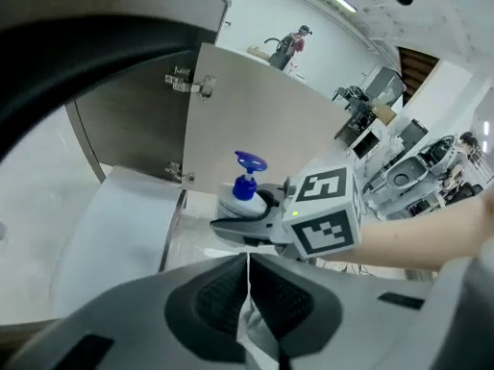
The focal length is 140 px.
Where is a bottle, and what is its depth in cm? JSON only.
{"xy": [239, 200], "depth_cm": 19.5}
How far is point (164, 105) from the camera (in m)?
0.298
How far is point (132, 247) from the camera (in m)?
0.336
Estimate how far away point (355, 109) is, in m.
2.175
